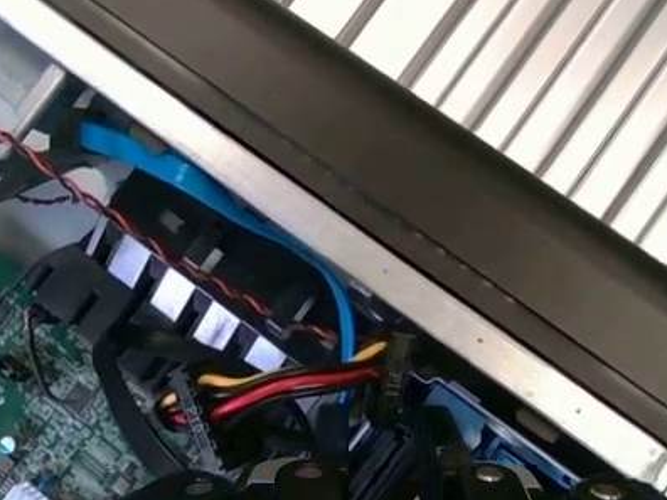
Question: How far does the camera sit from the spot at pixel <106, 305>? Reply in plain English.
Answer: Looks like 24.7cm.

Question: Need depth of the spot at pixel <228, 300> from the camera. Reply in plain English.
Answer: Its depth is about 23.5cm.

Question: distance from camera to the spot at pixel <287, 91>? Reply in plain English.
Answer: Depth: 16.8cm.

Question: how far away is the spot at pixel <393, 140> from the camera in this shot
Reply in plain English.
Answer: It's about 16.5cm away.

Question: Is the spot at pixel <644, 339> or the spot at pixel <68, 463> the nearer one? Reply in plain English.
Answer: It looks like the spot at pixel <644, 339> is nearer.

Question: how far the spot at pixel <106, 305> from the spot at pixel <644, 339>
Reply in plain English.
Answer: ~18.2cm

